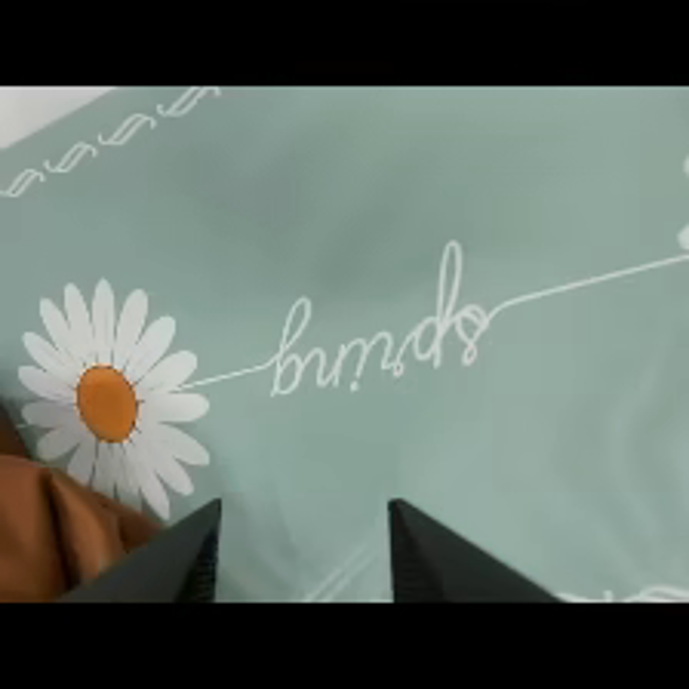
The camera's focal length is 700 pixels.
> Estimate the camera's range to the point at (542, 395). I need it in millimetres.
263mm
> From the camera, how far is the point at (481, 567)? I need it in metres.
0.147m
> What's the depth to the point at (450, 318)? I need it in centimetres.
27.6cm
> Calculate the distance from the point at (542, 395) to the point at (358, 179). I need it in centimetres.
11.2cm
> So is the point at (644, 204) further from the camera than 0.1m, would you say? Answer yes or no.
Yes
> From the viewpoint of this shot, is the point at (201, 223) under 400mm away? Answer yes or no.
Yes
